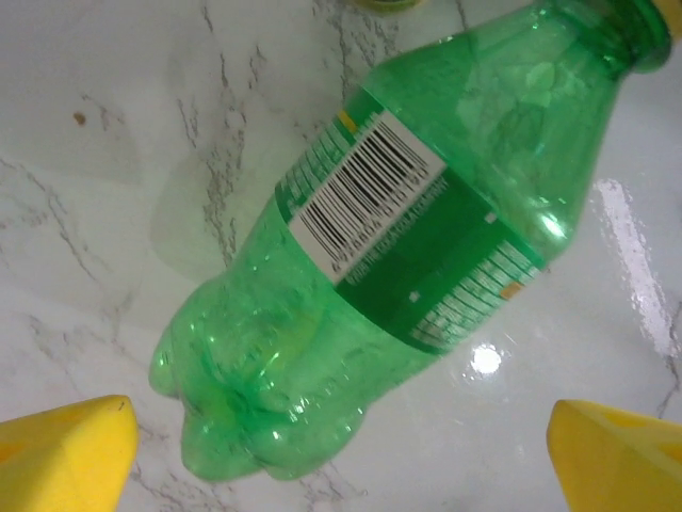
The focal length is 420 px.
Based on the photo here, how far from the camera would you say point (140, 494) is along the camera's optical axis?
192mm

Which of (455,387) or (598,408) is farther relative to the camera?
(455,387)

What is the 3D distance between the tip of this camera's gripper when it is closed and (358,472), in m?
0.102

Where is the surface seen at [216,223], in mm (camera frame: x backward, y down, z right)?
(-144, -12, -42)

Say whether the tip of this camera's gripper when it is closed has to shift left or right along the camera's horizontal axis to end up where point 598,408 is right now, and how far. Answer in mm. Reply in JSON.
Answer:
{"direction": "right", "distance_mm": 52}

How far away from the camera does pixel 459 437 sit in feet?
0.553

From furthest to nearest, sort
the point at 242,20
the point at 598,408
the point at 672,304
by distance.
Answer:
1. the point at 672,304
2. the point at 242,20
3. the point at 598,408

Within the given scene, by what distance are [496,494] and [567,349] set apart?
0.244 ft

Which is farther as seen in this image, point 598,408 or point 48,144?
point 48,144

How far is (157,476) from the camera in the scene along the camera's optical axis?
0.615 feet

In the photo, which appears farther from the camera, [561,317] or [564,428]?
[561,317]

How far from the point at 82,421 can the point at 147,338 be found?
89 millimetres

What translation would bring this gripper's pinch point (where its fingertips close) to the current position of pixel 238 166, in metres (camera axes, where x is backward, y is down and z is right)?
(-0.043, -0.066, -0.034)

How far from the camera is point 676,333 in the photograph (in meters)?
0.147

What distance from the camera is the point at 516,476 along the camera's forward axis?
0.570 ft

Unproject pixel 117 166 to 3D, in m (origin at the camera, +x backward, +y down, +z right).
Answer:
(-0.139, -0.031, -0.074)

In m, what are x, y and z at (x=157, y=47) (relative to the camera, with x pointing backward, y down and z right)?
(-0.125, -0.064, -0.055)

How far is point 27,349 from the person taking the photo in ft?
0.550

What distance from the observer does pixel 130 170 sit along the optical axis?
0.139 metres

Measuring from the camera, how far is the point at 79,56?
12.7cm

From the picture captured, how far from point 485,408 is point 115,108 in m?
0.169

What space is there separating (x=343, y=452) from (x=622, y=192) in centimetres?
14.2

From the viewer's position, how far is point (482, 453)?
17.1 cm

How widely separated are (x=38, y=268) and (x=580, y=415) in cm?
17.7

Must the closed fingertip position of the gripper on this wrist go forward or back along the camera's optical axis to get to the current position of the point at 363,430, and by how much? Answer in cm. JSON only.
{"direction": "forward", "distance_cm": 7.7}

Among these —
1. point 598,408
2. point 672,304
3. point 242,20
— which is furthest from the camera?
point 672,304

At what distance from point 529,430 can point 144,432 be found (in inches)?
6.30
